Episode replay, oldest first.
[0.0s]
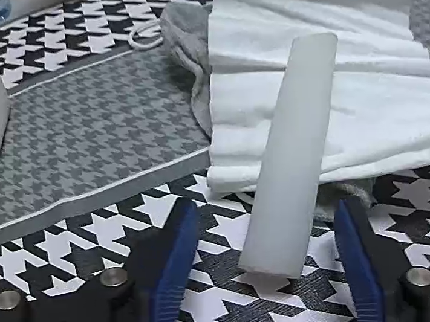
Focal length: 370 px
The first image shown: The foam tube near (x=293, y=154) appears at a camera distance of 135 millimetres.
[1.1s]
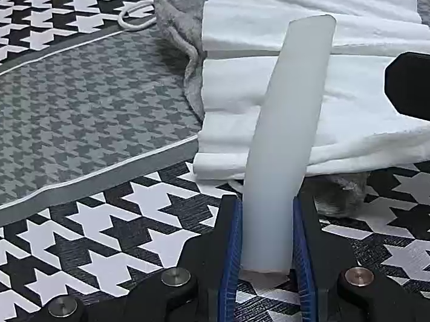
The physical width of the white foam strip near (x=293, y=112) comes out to 21 millimetres.
